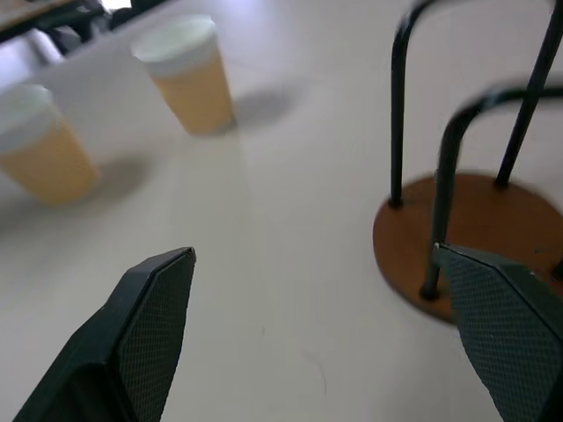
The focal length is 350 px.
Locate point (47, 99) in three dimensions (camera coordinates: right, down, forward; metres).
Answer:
(-0.187, -0.092, 0.280)

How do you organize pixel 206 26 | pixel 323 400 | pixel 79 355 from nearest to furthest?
1. pixel 79 355
2. pixel 323 400
3. pixel 206 26

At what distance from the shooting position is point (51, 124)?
0.908ft

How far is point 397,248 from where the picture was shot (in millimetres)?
192

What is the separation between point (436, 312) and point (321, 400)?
0.222ft

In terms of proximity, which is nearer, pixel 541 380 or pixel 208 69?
pixel 541 380

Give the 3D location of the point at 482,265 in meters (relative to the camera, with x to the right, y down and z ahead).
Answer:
(0.048, 0.012, 0.081)

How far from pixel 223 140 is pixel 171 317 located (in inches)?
10.66

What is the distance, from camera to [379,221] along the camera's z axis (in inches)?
8.10

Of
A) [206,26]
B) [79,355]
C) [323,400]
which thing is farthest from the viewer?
[206,26]

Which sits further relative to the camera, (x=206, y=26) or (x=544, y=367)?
(x=206, y=26)

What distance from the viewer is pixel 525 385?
0.066 meters

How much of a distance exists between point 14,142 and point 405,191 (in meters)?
0.293

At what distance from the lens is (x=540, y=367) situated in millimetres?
62

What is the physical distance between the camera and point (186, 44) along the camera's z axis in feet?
0.949

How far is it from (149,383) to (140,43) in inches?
12.53

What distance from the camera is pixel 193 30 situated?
0.299 m

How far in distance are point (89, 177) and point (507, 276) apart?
0.338m

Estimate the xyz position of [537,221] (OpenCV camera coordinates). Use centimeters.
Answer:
(13.8, 0.4, 18.2)

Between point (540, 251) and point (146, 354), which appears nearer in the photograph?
point (146, 354)

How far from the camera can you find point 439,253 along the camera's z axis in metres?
0.101

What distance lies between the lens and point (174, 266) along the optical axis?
0.085 meters

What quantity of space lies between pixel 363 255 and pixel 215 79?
0.207 metres
